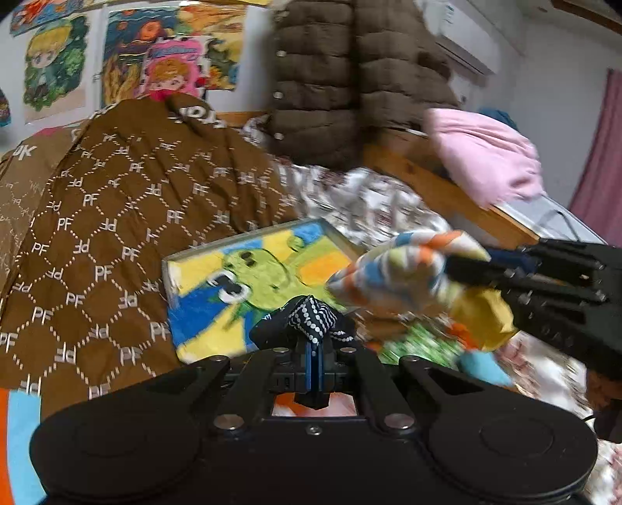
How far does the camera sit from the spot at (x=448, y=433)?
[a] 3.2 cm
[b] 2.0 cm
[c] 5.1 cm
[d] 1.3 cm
[c] 5.1 cm

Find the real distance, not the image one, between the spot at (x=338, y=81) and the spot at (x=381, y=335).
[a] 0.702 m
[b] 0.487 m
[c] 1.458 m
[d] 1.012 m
[a] 0.702 m

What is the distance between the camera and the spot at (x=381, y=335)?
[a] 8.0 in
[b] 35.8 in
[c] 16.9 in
[c] 16.9 in

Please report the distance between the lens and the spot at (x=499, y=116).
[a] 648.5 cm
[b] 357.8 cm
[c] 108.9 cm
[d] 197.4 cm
[d] 197.4 cm

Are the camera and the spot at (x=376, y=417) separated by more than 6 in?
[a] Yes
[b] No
[b] No

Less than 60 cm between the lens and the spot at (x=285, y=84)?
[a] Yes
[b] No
[b] No

